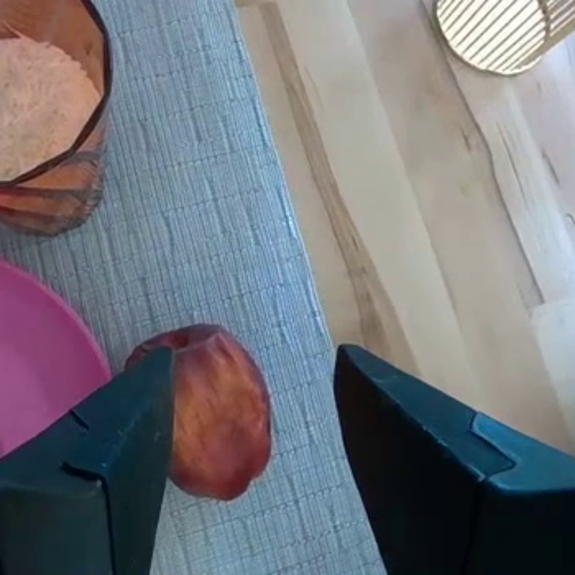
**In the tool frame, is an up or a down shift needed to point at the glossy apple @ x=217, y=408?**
down

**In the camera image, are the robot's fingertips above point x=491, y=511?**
yes

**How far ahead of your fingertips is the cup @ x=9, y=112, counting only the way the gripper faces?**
13.1 cm

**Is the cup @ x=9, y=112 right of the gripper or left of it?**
left

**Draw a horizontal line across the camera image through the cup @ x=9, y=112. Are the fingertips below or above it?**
below

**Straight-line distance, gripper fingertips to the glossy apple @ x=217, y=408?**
12.4 cm

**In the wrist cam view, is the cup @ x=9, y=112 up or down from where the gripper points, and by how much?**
up by 4.7 cm

